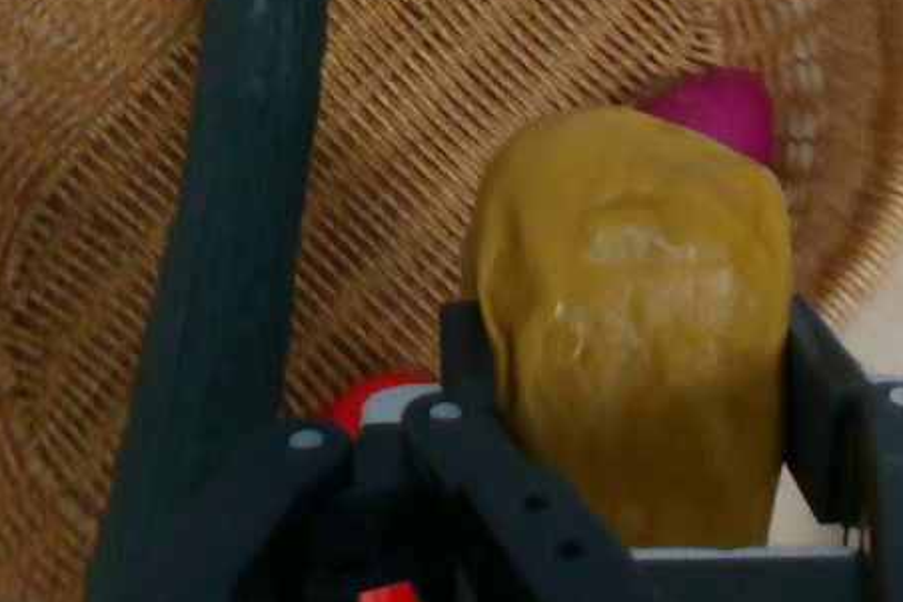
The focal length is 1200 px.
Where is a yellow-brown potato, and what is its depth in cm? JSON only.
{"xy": [640, 305], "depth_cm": 16.4}
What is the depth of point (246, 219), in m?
0.32
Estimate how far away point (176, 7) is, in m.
0.40
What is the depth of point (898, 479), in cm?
12.1
